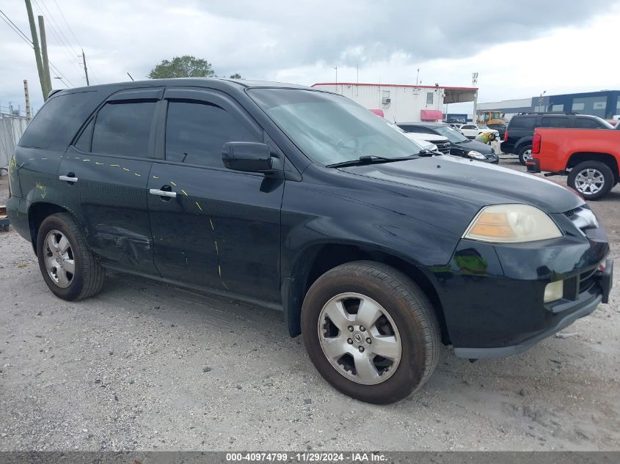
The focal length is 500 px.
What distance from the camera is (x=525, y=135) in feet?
55.9

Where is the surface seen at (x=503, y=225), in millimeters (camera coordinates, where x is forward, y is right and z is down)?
(2469, 955, -33)

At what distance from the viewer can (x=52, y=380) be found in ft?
10.4

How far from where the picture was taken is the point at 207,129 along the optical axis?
3420mm

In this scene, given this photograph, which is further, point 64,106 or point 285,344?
point 64,106

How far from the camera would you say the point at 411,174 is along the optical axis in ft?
9.70

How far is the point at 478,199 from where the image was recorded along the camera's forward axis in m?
2.56

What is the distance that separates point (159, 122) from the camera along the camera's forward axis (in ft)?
12.0

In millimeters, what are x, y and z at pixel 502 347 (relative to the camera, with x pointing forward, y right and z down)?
(2512, 964, 581)

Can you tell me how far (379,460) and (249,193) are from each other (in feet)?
5.45

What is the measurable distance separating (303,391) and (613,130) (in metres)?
9.15

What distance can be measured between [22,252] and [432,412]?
564cm

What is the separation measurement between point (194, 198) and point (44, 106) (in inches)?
93.3

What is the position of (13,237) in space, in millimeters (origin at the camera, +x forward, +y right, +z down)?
(7250, -4292, 74)

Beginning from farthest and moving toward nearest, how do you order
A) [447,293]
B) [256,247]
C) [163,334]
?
[163,334] → [256,247] → [447,293]

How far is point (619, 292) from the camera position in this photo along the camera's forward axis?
4500mm

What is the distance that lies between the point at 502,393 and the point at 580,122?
15.7 meters

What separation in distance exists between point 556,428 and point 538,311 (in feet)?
2.27

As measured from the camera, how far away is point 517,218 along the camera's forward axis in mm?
2516

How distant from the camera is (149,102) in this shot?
3752 mm

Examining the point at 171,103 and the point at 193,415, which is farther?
the point at 171,103

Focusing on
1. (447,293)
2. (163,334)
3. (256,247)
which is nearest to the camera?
(447,293)
